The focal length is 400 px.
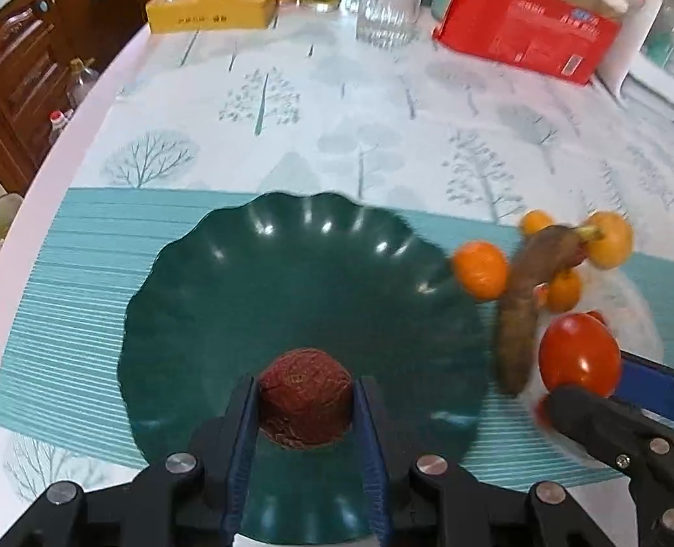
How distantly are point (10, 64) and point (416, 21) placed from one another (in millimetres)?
1227

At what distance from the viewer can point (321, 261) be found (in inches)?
11.49

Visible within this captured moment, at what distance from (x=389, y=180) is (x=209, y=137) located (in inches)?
6.97

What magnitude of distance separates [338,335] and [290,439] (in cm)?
15.3

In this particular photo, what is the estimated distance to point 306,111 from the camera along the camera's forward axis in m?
0.389

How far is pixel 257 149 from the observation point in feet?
1.165

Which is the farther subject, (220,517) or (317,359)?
(317,359)

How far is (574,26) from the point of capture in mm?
418

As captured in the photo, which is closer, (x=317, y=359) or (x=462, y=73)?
(x=317, y=359)

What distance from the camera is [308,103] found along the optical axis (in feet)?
1.306

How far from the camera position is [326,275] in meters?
0.288

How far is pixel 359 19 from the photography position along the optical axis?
0.467 m

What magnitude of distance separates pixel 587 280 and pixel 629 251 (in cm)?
5.3

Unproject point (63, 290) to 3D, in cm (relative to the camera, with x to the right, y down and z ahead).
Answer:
(-21.8, 1.2, 26.5)

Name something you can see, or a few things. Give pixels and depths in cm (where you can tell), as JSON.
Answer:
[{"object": "green scalloped plate", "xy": [302, 291], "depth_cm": 27.9}, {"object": "yellow tin", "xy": [210, 4], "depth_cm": 44.6}, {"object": "glass", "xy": [383, 16]}, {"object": "rough dark red round fruit", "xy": [306, 398], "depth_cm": 11.3}]

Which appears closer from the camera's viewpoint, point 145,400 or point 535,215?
point 145,400

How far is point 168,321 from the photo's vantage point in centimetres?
24.8

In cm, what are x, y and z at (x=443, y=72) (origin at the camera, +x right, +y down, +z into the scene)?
(14.5, -26.5, 46.6)
